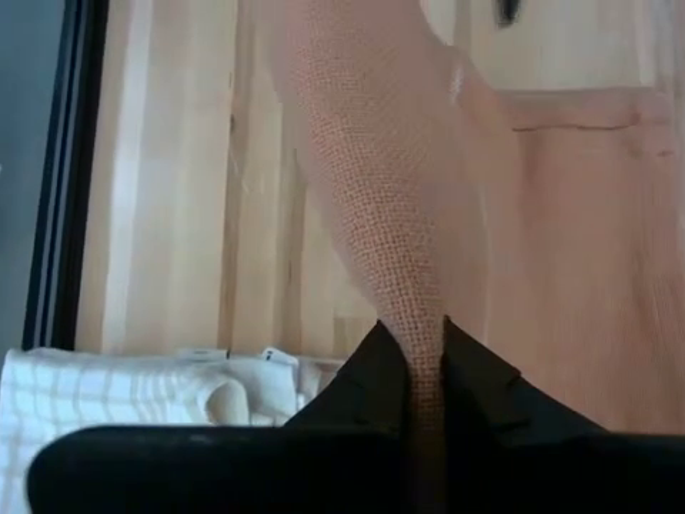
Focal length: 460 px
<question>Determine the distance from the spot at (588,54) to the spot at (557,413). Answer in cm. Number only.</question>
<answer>27.1</answer>
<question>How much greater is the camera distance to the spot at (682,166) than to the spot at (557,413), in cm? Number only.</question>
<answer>17.4</answer>
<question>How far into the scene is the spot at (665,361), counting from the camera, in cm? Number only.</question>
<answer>21.7</answer>
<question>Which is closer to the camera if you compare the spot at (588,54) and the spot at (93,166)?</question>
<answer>spot at (588,54)</answer>
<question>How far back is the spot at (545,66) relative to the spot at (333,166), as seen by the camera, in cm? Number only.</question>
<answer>16.9</answer>
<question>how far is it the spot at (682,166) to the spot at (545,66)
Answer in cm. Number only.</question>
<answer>9.5</answer>
